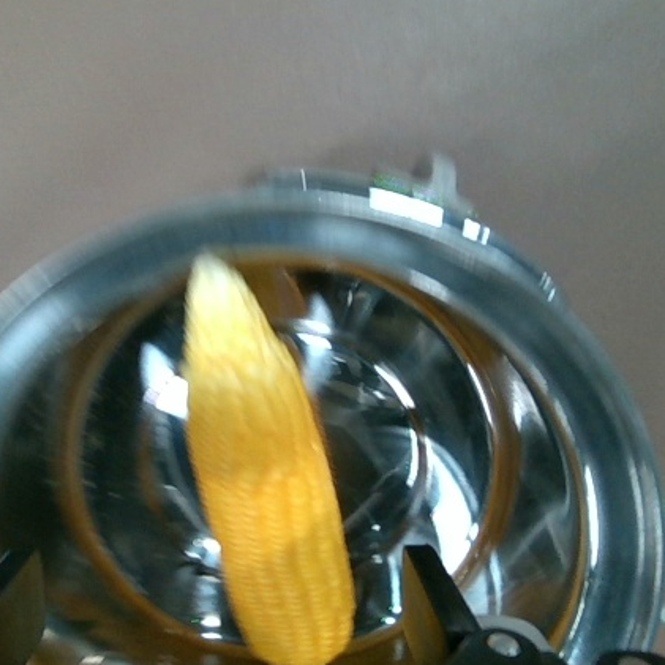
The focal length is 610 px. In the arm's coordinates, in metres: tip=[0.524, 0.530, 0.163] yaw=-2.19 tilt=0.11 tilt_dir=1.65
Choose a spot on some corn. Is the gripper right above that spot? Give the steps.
Corn: at (262, 474)
Spot straight below the gripper: (241, 494)
Offset right in the picture: about 0.007 m
Offset up in the picture: about 0.007 m
Picture right, in the arm's axes = (cos(yaw), sin(yaw)) = (cos(-2.19), sin(-2.19)) = (-0.580, -0.814)
Picture up, in the arm's axes = (-sin(yaw), cos(yaw)) = (0.814, -0.580)
Move = offset right * picture right + offset up * picture up = 0.007 * (-0.580, -0.814) + 0.007 * (0.814, -0.580) = (0.002, -0.010) m
Goal = tip + move = (0.524, 0.530) + (0.002, -0.010) = (0.526, 0.520) m
Distance to move = sqrt(0.002^2 + (-0.010)^2) = 0.010 m
Lined up (within 0.02 m)? 0.010 < 0.02, so yes
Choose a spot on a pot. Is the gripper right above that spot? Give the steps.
Pot: at (586, 427)
Spot straight below the gripper: (241, 494)
Offset right in the picture: about 0.108 m
Offset up in the picture: about 0.023 m
Picture right, in the arm's axes = (cos(yaw), sin(yaw)) = (cos(-2.19), sin(-2.19)) = (-0.580, -0.814)
Picture up, in the arm's axes = (-sin(yaw), cos(yaw)) = (0.814, -0.580)
Move = offset right * picture right + offset up * picture up = 0.108 * (-0.580, -0.814) + 0.023 * (0.814, -0.580) = (-0.044, -0.101) m
Goal = tip + move = (0.524, 0.530) + (-0.044, -0.101) = (0.480, 0.429) m
Distance to move = sqrt((-0.044)^2 + (-0.101)^2) = 0.110 m
Lined up (within 0.02 m)? 0.110 >= 0.02, so no
